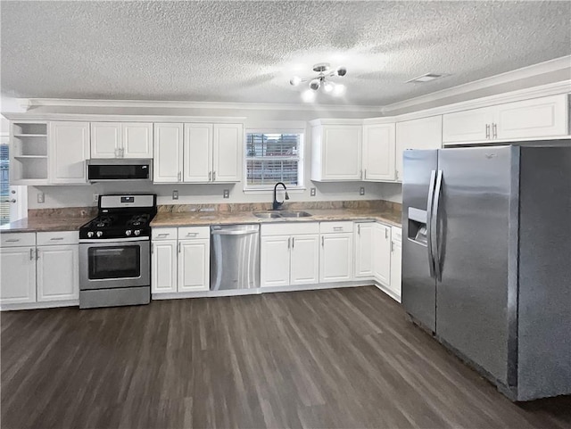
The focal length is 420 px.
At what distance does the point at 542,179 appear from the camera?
8.71 feet

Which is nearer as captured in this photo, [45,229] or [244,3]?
[244,3]

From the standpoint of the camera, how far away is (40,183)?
15.4 ft

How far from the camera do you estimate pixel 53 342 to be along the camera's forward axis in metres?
3.56

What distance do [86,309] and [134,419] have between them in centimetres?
223

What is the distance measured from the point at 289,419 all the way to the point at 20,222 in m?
3.80

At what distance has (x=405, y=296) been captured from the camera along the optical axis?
158 inches

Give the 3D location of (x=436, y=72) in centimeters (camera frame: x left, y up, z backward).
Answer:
(-131, 123, -365)

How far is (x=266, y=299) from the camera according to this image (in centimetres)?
476

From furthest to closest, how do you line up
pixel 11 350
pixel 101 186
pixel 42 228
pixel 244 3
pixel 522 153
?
pixel 101 186 > pixel 42 228 > pixel 11 350 > pixel 522 153 > pixel 244 3

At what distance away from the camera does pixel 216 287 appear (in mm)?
4777

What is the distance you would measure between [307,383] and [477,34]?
254 cm

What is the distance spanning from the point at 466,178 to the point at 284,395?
6.53ft

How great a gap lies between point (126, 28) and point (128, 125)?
8.05ft

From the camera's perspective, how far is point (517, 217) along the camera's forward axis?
2654 mm

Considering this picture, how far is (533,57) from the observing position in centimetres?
314

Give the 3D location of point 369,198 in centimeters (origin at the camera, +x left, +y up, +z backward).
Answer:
(-119, 23, -594)

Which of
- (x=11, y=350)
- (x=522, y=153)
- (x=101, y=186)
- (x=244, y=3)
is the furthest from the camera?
(x=101, y=186)

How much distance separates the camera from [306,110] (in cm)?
564

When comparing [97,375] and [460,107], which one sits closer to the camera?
[97,375]

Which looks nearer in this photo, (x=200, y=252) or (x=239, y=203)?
(x=200, y=252)

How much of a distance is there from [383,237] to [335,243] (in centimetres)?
57

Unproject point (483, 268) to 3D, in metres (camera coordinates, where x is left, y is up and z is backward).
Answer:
(-1.37, -0.37, -2.91)
